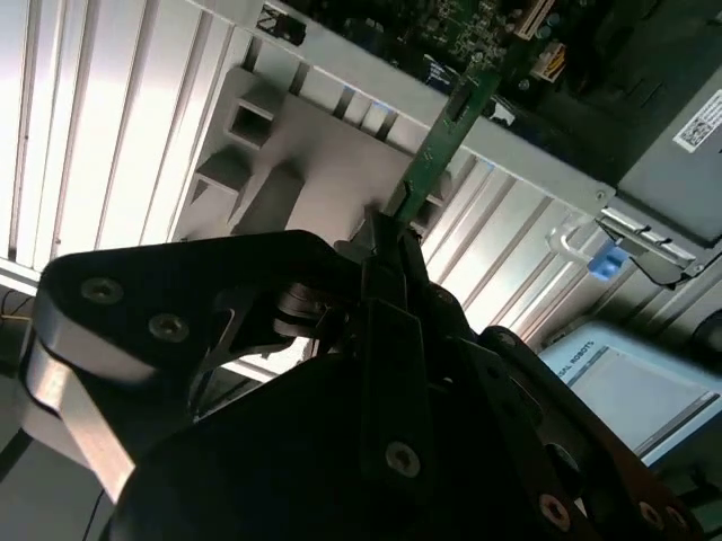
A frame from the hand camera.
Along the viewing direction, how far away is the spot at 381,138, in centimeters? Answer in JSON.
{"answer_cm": 37.5}
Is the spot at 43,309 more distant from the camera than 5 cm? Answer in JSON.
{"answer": true}
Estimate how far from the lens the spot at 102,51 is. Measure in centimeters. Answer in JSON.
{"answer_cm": 34.7}
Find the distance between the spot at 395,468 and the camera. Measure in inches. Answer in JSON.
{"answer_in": 2.5}
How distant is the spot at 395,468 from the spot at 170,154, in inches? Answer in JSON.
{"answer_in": 15.3}
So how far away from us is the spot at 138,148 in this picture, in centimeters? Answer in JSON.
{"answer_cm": 38.7}
